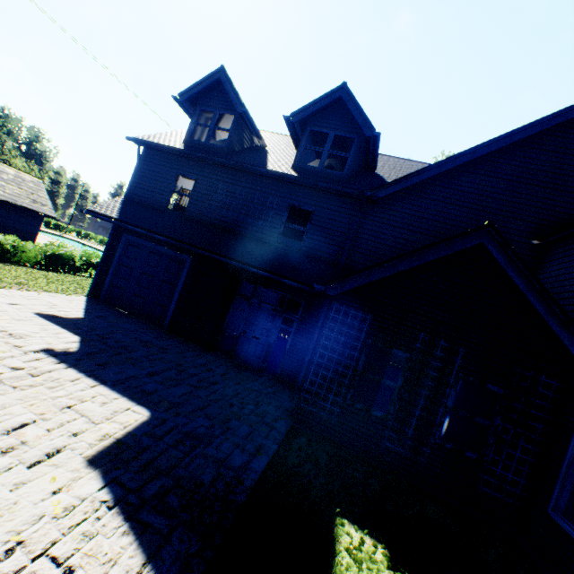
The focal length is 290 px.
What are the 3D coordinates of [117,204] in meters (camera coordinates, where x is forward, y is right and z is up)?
(11.67, -6.88, 3.37)

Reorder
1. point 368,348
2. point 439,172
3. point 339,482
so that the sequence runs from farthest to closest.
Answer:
point 439,172 → point 368,348 → point 339,482

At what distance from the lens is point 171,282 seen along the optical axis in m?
11.3

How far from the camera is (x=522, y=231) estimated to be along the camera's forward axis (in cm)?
852

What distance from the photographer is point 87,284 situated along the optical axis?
14.4 metres

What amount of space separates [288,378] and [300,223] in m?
8.74

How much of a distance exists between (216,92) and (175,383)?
11.6 meters

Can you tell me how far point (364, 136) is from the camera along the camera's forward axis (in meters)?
10.5

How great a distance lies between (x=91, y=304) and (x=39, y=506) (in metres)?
9.33

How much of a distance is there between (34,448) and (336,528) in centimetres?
432

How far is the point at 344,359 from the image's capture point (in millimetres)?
6926

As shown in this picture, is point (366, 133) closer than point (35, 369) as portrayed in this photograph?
No

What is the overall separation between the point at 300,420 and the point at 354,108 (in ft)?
32.8

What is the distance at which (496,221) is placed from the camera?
8711 mm

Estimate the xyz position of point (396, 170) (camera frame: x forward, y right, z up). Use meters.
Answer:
(12.41, 4.75, 5.02)

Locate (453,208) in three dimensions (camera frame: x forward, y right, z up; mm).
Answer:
(9047, 5244, 2474)

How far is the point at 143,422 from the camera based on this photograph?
5.01m

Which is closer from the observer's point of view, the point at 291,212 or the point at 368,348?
the point at 368,348

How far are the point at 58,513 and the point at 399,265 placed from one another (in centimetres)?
668

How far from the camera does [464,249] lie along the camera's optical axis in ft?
21.6

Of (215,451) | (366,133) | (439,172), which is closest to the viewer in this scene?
(215,451)

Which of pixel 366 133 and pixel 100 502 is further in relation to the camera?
pixel 366 133

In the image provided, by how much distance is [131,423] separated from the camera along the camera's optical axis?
4.89 metres
